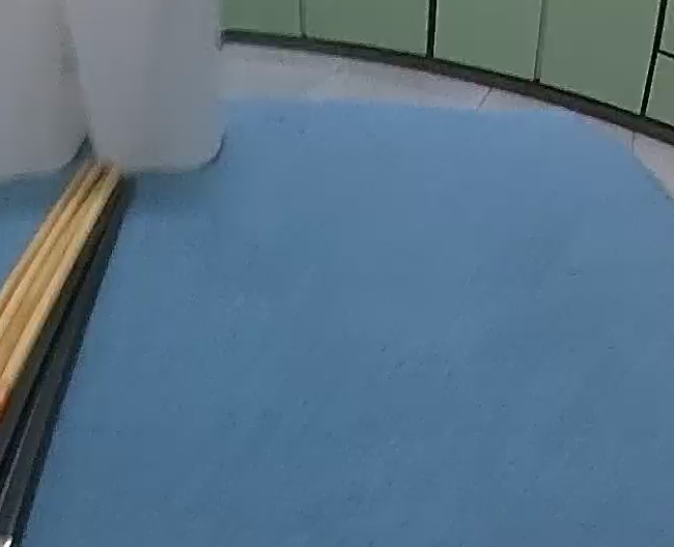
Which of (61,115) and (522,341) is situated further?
(61,115)

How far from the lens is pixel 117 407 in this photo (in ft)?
0.59

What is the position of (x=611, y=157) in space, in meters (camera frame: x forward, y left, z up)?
(0.371, -0.174, 0.077)

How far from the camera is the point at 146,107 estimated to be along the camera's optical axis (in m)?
0.28

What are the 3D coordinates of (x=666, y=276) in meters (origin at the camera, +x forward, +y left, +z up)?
(0.265, -0.152, 0.006)

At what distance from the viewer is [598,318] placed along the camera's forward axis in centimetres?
23.3

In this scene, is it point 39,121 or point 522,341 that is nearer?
point 522,341

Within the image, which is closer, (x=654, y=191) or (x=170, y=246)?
(x=170, y=246)

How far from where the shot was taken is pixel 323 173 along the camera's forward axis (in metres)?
0.31

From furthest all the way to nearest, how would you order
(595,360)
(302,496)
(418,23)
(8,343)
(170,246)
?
1. (418,23)
2. (170,246)
3. (595,360)
4. (8,343)
5. (302,496)

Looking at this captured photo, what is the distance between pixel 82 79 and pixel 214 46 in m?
0.06

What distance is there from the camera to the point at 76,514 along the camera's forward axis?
14.7 cm

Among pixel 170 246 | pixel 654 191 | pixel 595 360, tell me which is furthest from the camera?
pixel 654 191

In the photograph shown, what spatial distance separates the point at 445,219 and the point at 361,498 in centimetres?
15.3

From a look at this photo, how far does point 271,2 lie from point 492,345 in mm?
2268

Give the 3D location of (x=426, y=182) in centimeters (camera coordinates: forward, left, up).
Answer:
(30.9, -4.5, 4.5)

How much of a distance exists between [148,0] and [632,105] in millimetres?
1979

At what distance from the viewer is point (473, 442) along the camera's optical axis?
178 mm

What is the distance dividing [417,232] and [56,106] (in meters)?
0.18

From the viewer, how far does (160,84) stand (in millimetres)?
276

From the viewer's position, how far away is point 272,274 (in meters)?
0.24

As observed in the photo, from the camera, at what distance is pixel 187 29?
264 millimetres

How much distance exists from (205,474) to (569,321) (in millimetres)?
146
